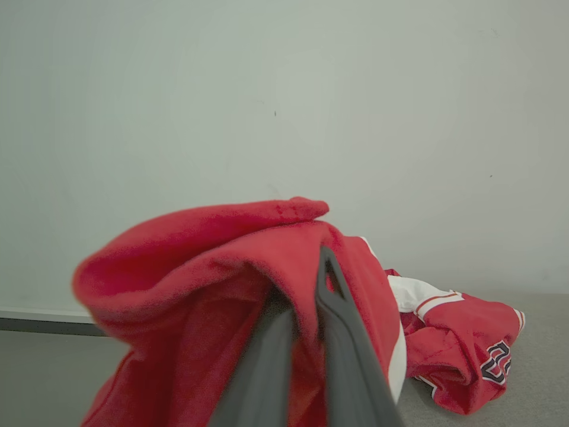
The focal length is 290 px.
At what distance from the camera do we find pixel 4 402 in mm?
553

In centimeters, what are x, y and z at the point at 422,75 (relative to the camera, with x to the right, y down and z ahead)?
(28.8, -29.1, 59.6)

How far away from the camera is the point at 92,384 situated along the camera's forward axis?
0.618 metres

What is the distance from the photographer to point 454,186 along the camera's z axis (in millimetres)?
675

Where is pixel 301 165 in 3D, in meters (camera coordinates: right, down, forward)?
(0.038, -0.104, 0.644)

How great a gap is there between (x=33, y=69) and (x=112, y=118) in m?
0.153

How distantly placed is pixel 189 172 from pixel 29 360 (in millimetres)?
564

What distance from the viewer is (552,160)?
2.176 ft

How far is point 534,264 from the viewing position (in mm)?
769

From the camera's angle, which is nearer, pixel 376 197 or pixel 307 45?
pixel 307 45

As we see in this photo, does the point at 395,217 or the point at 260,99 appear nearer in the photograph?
the point at 260,99

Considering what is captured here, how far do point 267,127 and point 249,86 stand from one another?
81 millimetres

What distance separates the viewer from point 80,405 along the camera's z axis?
56.4 cm

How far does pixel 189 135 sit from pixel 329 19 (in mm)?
352

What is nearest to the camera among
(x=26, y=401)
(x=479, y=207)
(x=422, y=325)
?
(x=422, y=325)

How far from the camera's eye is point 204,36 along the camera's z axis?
56.2 centimetres

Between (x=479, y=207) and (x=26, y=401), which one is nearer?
(x=26, y=401)

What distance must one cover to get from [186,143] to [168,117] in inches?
2.24

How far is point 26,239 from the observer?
65.5cm

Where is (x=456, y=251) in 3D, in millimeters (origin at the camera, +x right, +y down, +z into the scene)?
(465, 100, 734)

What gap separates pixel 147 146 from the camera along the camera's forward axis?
0.615 m

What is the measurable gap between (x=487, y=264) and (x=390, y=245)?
0.312 metres

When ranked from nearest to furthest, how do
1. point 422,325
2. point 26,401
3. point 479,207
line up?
1. point 422,325
2. point 26,401
3. point 479,207
